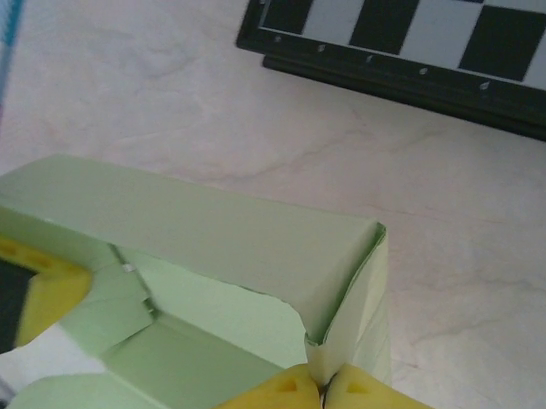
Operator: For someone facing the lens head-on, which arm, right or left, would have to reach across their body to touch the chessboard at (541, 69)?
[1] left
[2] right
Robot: 2
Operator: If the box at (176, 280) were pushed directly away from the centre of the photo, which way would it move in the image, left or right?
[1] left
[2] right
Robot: 1
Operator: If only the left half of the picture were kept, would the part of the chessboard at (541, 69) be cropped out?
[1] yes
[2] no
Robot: 1
